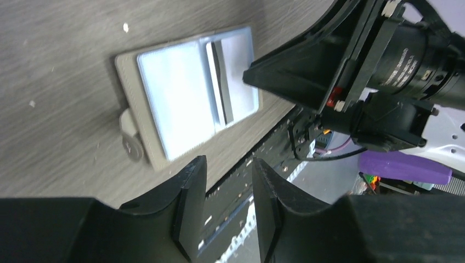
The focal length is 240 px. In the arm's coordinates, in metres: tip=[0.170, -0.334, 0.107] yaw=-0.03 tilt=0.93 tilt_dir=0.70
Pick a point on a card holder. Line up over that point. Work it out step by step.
Card holder: pixel (181, 104)
Where the gripper would land: (160, 132)
Error right in the picture ≈ 0.022 m
Error up in the picture ≈ 0.022 m
Picture right, in the arm's axes = (cos(yaw), sin(yaw)) = (cos(-0.03), sin(-0.03)) = (1.000, -0.030)
Picture up, in the arm's axes = (-sin(yaw), cos(yaw)) = (0.030, 1.000)
Move = error right × picture right + error up × picture up = 0.022 × (1.000, -0.030) + 0.022 × (0.030, 1.000) = (0.023, 0.021) m
Goal = tip + move = (0.170, -0.334) + (0.023, 0.021) = (0.193, -0.313) m
Distance to move = √(0.023² + 0.021²) = 0.031 m
Lined up already (within 0.02 m)? 0.031 ≥ 0.02, so no
